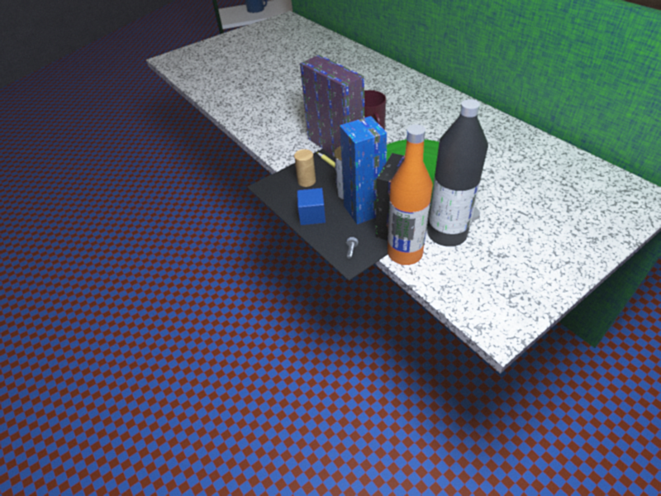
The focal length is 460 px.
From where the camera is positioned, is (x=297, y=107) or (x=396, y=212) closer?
(x=396, y=212)

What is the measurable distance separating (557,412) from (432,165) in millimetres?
848

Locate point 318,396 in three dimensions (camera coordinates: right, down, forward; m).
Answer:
(-0.038, 0.472, 1.456)

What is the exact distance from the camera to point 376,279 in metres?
1.763

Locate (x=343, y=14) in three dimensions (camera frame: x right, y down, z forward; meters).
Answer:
(0.048, -0.875, 1.716)

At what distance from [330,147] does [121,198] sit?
1.399 meters

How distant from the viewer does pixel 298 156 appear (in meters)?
1.095

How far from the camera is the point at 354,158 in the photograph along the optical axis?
91.5cm

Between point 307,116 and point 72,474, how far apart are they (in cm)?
123.3

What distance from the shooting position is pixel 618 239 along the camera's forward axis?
3.182 feet

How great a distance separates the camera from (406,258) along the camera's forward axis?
3.070 ft

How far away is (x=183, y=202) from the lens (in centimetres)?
214.5

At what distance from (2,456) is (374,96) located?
1532mm

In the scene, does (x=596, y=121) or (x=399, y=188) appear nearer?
(x=399, y=188)

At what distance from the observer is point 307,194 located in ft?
3.399

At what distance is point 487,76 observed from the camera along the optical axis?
4.380 ft

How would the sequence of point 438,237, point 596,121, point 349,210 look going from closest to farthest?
point 438,237 < point 349,210 < point 596,121

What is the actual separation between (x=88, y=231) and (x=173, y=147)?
2.186 ft

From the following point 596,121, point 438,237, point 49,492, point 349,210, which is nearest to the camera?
point 438,237

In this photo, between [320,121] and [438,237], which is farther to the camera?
[320,121]

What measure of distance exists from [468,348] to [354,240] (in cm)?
78.1

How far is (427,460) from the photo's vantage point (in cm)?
130.7

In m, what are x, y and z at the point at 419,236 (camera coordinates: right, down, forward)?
(0.174, -0.022, 0.896)
